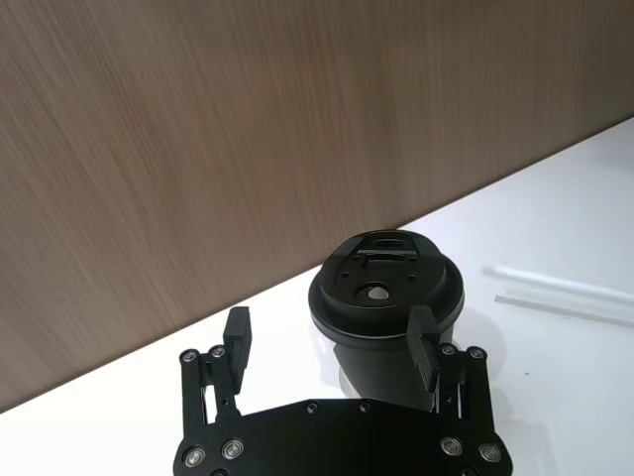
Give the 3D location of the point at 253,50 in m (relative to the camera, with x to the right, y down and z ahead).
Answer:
(-0.052, -0.158, 0.323)

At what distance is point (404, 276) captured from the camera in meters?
0.21

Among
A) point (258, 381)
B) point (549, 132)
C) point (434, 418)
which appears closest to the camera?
point (434, 418)

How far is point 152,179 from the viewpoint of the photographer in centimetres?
32.5

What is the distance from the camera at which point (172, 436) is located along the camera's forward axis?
28.3 centimetres

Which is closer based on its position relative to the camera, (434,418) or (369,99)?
(434,418)

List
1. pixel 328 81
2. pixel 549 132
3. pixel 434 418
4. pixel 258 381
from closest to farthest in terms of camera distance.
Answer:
pixel 434 418 → pixel 258 381 → pixel 328 81 → pixel 549 132

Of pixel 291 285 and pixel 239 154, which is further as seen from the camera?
pixel 291 285

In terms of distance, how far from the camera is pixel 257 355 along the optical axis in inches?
13.12

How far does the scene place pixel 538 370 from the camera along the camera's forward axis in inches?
10.31

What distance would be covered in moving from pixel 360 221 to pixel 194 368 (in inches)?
12.34

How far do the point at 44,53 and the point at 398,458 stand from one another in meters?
0.32

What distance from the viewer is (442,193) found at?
481mm

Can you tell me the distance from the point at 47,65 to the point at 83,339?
0.744ft

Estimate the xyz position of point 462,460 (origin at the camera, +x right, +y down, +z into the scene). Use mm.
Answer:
(41, 62, 108)

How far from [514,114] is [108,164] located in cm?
46.2

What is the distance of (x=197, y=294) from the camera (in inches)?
15.06

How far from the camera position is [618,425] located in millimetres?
222

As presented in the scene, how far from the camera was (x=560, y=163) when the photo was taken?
20.65 inches

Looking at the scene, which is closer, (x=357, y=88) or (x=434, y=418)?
(x=434, y=418)

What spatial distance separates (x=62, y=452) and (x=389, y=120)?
40.6 cm

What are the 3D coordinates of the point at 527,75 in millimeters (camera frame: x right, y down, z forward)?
(258, -200, 471)

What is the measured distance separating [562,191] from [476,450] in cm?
44.3
